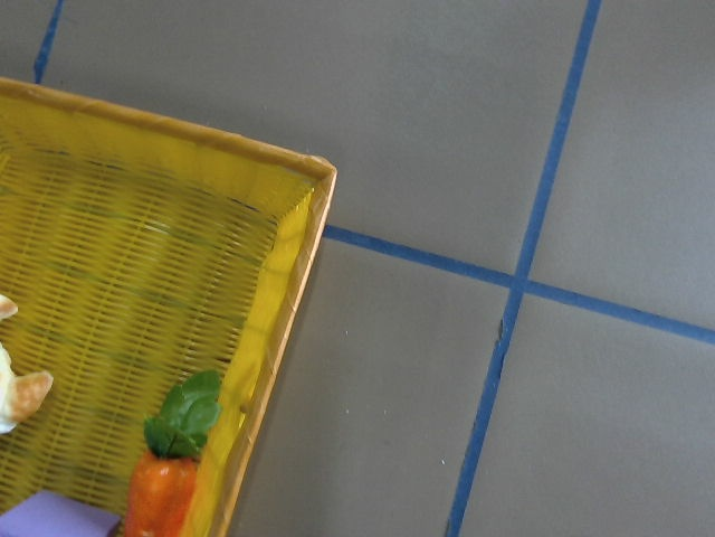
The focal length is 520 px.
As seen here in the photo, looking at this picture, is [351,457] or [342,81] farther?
[342,81]

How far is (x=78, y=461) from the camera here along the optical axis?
369mm

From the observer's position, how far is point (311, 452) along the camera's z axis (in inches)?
14.70

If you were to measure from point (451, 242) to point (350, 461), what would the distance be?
0.18 meters

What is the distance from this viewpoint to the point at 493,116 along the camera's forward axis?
39.4cm

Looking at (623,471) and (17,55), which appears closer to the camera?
(623,471)

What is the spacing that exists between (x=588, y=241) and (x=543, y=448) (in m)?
0.15

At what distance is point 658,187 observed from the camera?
0.39 metres

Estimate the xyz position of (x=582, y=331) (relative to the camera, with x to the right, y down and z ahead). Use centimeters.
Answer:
(16.4, 4.8, 37.9)

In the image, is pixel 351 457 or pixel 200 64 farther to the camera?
pixel 200 64

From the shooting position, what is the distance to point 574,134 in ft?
1.29

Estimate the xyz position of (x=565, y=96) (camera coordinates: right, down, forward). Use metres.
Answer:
(0.158, -0.130, 0.394)

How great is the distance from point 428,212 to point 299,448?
0.20 m

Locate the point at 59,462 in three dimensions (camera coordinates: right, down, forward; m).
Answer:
(-0.214, 0.140, 0.368)

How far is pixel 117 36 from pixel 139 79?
1.60 inches

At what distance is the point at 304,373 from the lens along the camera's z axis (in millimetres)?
378

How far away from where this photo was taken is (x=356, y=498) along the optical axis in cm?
37.1

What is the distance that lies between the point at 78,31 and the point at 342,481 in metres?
0.40

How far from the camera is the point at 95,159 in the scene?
0.38 metres

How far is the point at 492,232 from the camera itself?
386mm

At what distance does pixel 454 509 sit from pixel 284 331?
0.18 metres
